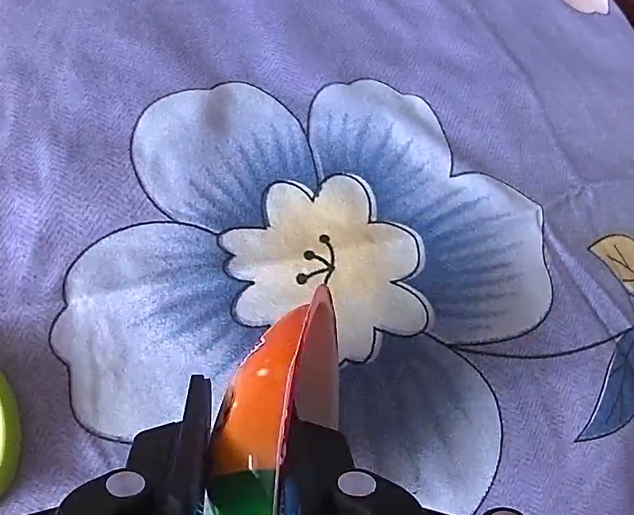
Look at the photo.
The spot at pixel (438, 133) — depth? 18.7 cm
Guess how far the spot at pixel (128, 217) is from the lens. 14.5 cm
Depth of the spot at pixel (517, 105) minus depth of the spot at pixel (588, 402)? 4.6 cm
